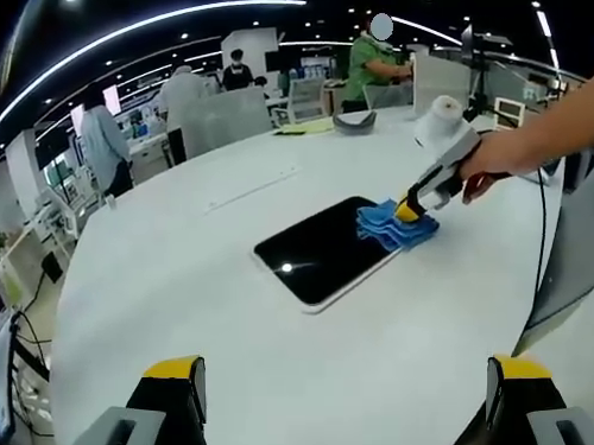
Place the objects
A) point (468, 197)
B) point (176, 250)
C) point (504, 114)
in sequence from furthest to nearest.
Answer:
point (504, 114), point (176, 250), point (468, 197)

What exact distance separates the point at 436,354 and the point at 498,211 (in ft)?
1.159

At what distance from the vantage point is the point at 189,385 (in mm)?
78

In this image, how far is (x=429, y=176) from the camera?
0.325 meters

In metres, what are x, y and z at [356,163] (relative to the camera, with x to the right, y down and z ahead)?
(0.158, -0.163, 0.655)

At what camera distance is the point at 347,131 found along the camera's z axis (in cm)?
93.6

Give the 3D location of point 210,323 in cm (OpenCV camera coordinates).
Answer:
(-11.6, 12.5, 29.3)

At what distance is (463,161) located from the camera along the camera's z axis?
0.259 m

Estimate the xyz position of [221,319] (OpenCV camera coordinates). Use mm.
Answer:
(-101, 121, 295)

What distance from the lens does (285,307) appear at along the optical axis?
295 millimetres

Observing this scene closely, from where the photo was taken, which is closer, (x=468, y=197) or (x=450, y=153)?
(x=450, y=153)

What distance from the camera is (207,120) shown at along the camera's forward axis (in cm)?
113.5

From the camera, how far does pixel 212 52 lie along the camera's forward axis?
4322 millimetres

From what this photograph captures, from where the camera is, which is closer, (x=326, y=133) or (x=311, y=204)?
(x=311, y=204)

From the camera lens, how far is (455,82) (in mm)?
1127

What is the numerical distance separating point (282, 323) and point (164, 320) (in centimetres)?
18.1

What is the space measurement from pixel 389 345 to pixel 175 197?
2.246ft

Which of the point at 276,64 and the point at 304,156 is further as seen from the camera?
the point at 276,64

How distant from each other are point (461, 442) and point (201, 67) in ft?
19.599

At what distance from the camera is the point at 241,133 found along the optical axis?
4.014ft

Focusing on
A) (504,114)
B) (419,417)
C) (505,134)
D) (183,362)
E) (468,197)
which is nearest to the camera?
(183,362)

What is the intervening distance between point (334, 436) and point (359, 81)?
186.0cm

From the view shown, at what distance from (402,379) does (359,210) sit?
0.271 m
